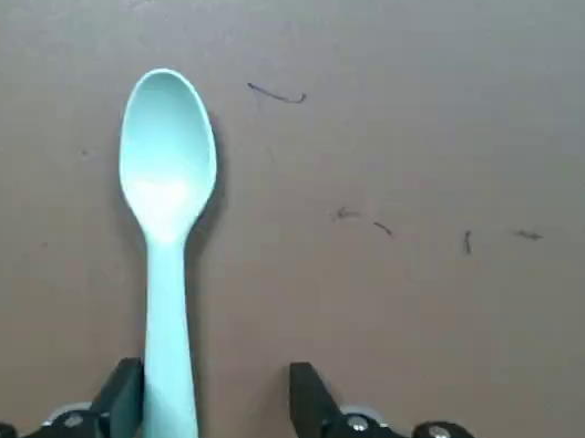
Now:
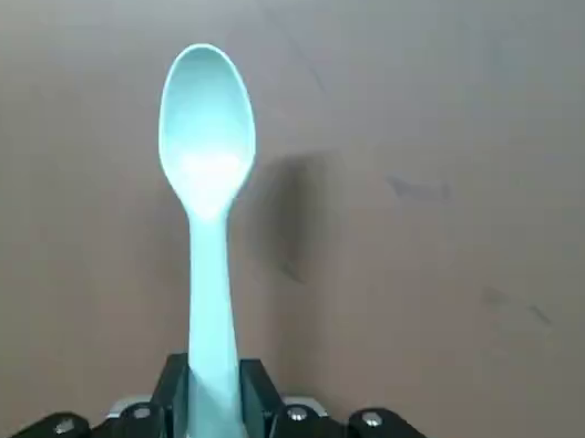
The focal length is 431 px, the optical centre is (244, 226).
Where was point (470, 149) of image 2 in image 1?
[324, 40]
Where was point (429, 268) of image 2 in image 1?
[276, 167]
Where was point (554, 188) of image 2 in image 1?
[400, 87]
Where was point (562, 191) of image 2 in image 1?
[407, 91]
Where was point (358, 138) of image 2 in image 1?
[211, 19]
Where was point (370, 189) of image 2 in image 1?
[220, 77]
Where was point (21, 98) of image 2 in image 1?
out of view
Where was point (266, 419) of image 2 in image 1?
on the gripper
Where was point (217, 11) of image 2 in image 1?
out of view
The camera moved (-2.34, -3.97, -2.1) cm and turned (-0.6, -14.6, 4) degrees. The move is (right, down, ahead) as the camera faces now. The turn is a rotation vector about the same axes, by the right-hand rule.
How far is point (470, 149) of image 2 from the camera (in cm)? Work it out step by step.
In image 1: (324, 40)
Lens distortion: small
Without the rotation = (324, 40) rotated by (0.6, 14.6, -4) degrees = (431, 9)
Disparity in y = 9 − 149 = -140 px
Pixels from centre = 9 − 226 = -217 px
Depth = (focal length × move down − pixels from centre × move ahead) / disparity = (431 × (-3.97) − (-217) × (-2.1)) / (-140) = (-1711.07 − 455.7) / (-140) = -2166.77 / (-140) = 15.5 cm
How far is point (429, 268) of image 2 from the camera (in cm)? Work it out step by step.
In image 1: (276, 167)
Lens distortion: small
Without the rotation = (276, 167) rotated by (0.6, 14.6, -4) degrees = (386, 153)
Disparity in y = 153 − 268 = -115 px
Pixels from centre = 153 − 226 = -73 px
Depth = (focal length × move down − pixels from centre × move ahead) / disparity = (431 × (-3.97) − (-73) × (-2.1)) / (-115) = (-1711.07 − 153.3) / (-115) = -1864.37 / (-115) = 16.2 cm
